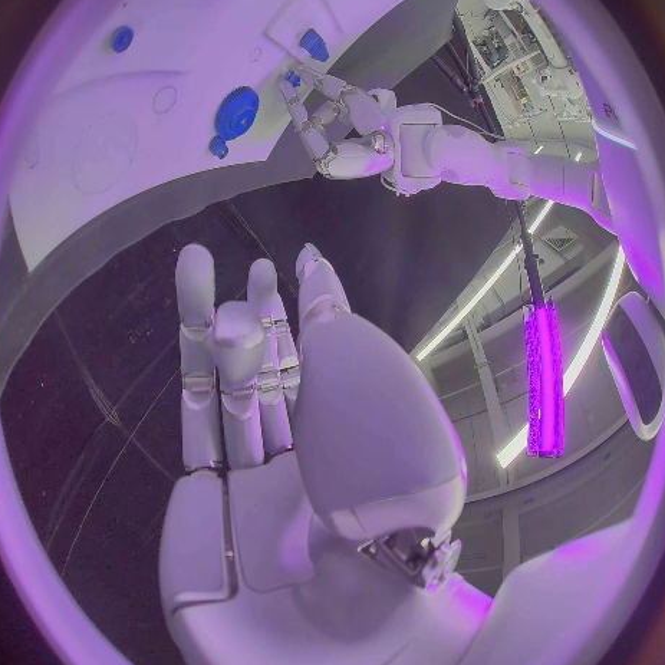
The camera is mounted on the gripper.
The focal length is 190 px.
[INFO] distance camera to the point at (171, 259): 0.550 m
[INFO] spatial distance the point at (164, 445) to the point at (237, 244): 0.720 m
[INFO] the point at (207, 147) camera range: 0.174 m
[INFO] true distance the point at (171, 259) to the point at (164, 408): 0.435 m
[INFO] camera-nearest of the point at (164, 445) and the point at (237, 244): The point at (164, 445)
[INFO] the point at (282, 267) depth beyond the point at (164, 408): 0.382 m
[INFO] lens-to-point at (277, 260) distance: 0.871 m
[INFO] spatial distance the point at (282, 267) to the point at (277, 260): 0.035 m
